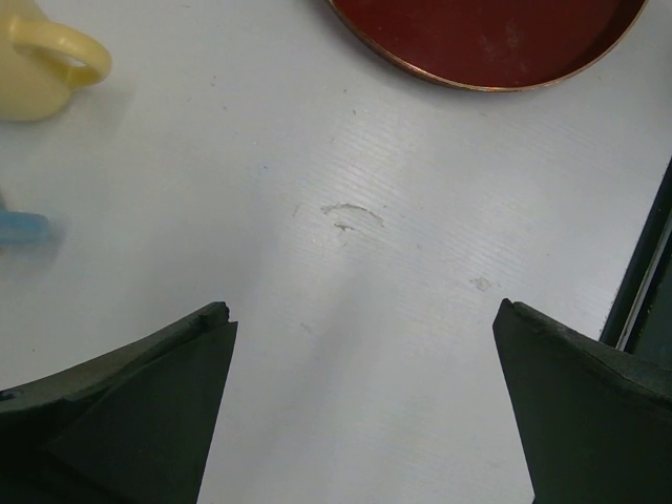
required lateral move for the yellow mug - Left.
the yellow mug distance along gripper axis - 14 centimetres.
